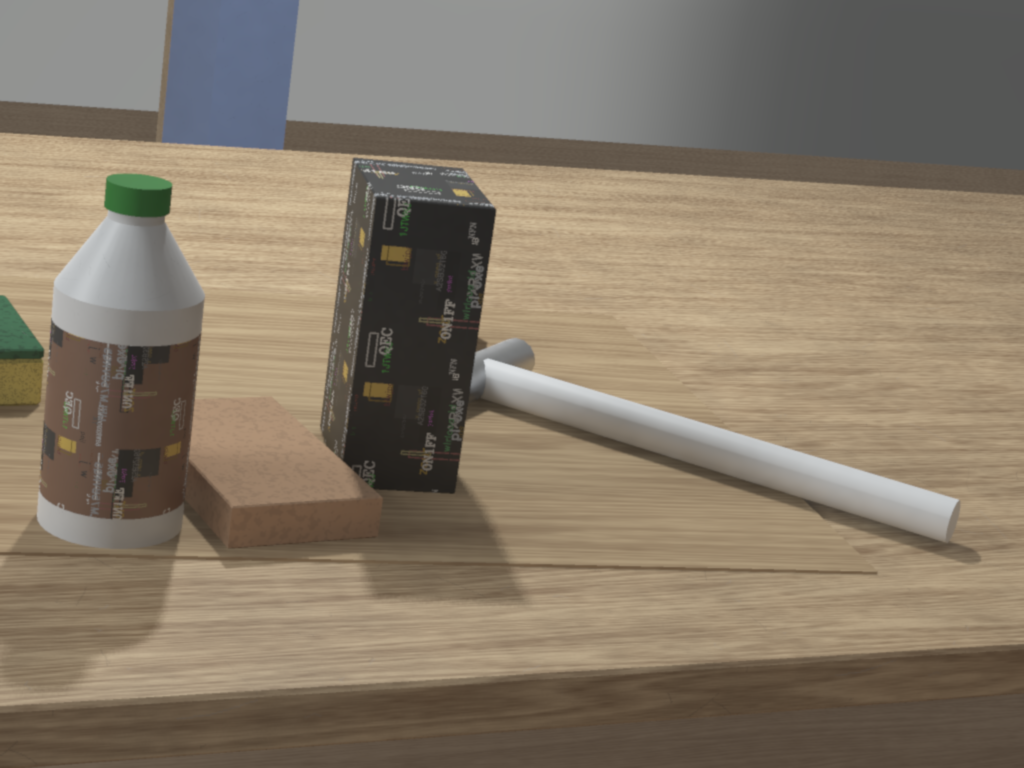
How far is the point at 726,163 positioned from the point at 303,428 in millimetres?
5232

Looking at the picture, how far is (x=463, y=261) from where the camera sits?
96.3cm

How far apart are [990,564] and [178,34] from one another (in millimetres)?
2771

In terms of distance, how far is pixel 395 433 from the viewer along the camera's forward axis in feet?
3.239

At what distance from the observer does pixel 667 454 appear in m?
1.105

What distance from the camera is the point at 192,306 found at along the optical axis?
0.861 m

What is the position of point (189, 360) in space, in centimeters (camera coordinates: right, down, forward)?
(-15.0, -1.1, 87.1)

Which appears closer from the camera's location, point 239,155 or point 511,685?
point 511,685

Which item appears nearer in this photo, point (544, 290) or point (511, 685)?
point (511, 685)

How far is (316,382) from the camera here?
3.771 ft

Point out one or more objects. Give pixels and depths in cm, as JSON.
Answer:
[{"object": "bottle", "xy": [121, 377], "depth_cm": 85.1}, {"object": "hammer", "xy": [707, 444], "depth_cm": 108.9}]

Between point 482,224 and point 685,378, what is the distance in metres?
0.353

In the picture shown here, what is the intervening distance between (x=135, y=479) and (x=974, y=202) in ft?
4.586

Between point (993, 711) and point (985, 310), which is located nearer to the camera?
point (985, 310)

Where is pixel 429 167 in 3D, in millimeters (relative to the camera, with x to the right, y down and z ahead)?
(-45, -119, 1029)

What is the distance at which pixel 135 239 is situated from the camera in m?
0.850

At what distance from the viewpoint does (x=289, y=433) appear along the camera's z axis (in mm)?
994

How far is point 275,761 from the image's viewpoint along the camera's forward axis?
2131mm
